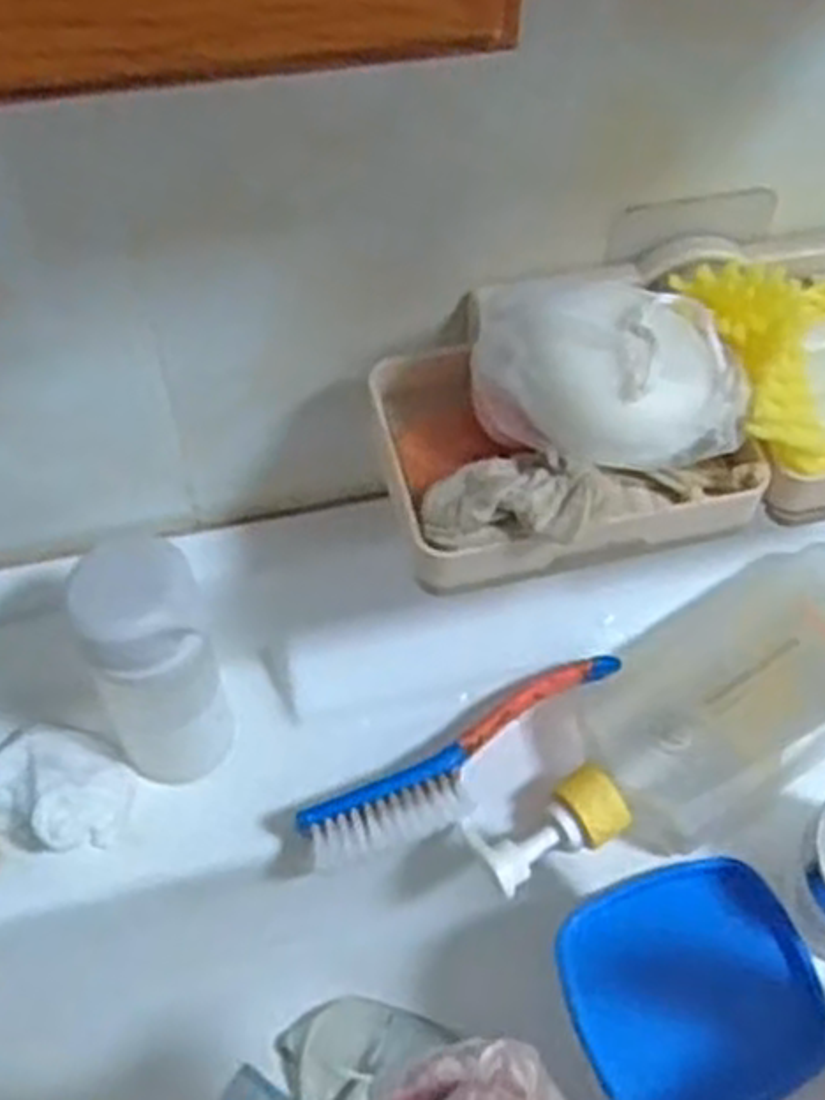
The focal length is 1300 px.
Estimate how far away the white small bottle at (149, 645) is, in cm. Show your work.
Edges: (115, 539), (190, 783)
Actual span ≈ 9.7 cm
Apparent span = √((190 − 115)² + (783 − 539)²) = 255 px
Depth = focal length × actual span ÷ apparent span = 1300 × 9.7 ÷ 255 = 49.5 cm
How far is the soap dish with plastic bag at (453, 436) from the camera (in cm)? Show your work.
Edges: (412, 559), (766, 481)
Actual span ≈ 12.3 cm
Apparent span = √((766 − 412)² + (559 − 481)²) = 362 px
Depth = focal length × actual span ÷ apparent span = 1300 × 12.3 ÷ 362 = 44.2 cm
